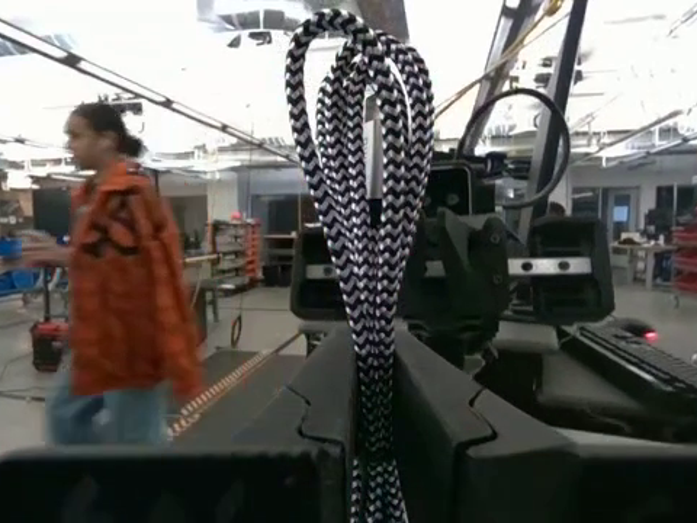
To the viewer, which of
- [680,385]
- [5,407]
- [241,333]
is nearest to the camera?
[680,385]

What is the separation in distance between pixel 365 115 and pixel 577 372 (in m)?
0.872

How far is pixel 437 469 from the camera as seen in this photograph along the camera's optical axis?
0.064 m

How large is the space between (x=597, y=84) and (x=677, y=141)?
1.050 meters

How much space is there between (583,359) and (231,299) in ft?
16.381

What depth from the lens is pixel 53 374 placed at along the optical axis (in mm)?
3398

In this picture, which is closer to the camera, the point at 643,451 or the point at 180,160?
the point at 643,451

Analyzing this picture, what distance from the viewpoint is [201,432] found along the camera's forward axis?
2.489m

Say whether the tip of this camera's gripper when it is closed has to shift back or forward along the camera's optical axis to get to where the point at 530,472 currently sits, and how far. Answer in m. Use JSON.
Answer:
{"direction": "back", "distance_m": 0.068}

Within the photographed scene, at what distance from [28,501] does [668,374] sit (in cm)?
86.3

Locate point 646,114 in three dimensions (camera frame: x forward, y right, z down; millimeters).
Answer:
(4983, 3088, -1528)

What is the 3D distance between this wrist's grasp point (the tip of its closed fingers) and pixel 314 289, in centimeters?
19.4

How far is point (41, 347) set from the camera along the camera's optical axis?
3462 mm

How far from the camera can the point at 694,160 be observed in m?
4.978

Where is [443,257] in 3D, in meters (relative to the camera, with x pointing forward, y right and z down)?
(0.229, 0.045, -0.002)

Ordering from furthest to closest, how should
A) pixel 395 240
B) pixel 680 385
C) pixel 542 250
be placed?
pixel 680 385 > pixel 542 250 > pixel 395 240

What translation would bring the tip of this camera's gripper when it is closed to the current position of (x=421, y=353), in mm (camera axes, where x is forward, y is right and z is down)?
(-19, 9, -2)

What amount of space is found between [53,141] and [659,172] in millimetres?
6656

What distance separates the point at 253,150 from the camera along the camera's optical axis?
5.431 m

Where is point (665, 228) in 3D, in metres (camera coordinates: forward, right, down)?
(5.099, 3.359, -0.346)

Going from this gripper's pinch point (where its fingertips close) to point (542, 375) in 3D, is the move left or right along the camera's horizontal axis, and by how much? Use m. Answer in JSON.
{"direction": "right", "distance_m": 0.303}

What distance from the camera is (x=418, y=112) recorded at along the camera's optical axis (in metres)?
0.089

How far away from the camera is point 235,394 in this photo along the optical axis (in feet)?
9.884

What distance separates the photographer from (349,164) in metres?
0.093

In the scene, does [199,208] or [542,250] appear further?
[199,208]

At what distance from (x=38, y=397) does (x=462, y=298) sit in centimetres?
354.4

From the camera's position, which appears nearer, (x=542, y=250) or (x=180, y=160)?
(x=542, y=250)
